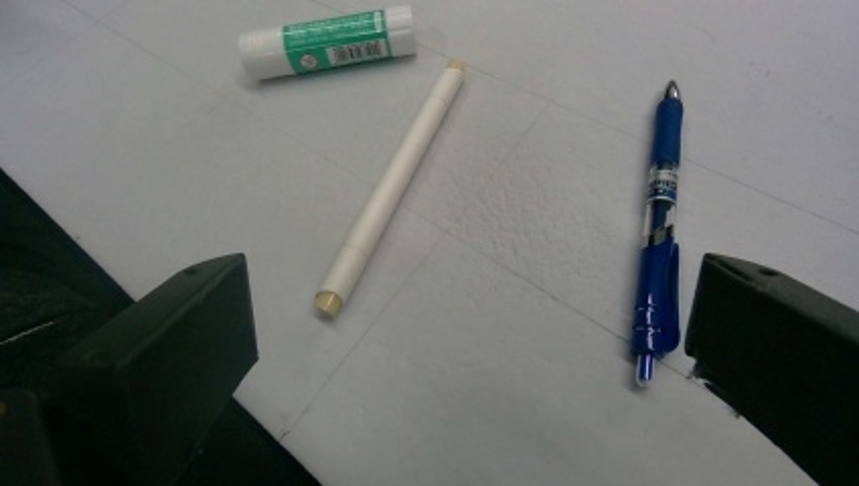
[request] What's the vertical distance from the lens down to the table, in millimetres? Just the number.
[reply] 177
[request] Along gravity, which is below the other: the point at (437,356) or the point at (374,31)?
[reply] point at (437,356)
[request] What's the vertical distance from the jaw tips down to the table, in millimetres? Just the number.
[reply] 72
